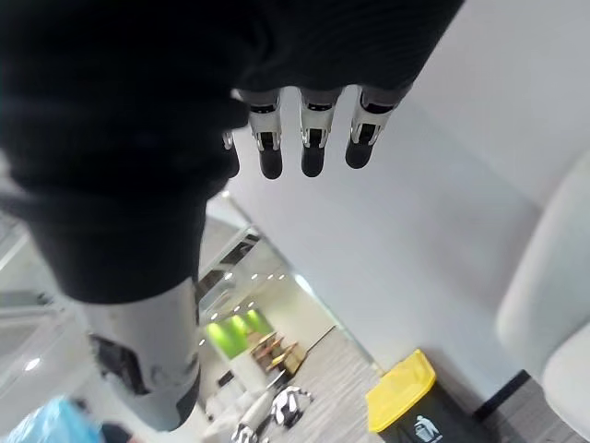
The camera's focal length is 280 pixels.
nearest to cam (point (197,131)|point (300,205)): Point (197,131)
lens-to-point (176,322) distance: 16.9 cm
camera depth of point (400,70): 10.2 cm
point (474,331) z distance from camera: 101.7 cm
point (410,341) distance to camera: 113.0 cm
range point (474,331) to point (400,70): 119.6 cm
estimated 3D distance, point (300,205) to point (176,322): 105.6 cm
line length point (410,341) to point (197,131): 127.5 cm
